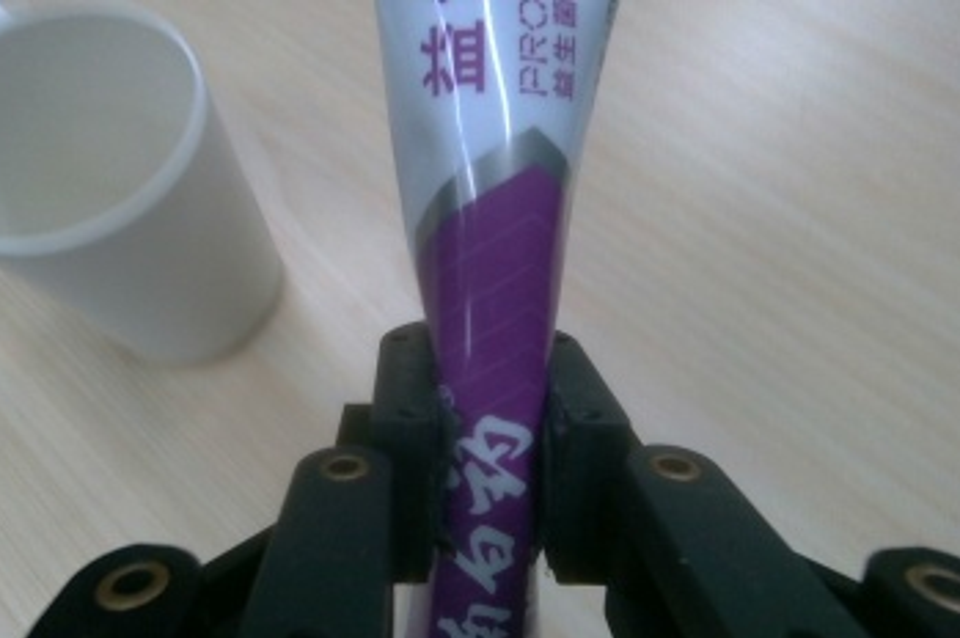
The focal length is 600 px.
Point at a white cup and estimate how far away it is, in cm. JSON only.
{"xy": [72, 180], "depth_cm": 19.4}
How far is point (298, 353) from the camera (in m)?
0.23
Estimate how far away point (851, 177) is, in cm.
25.0
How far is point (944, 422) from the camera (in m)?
0.21
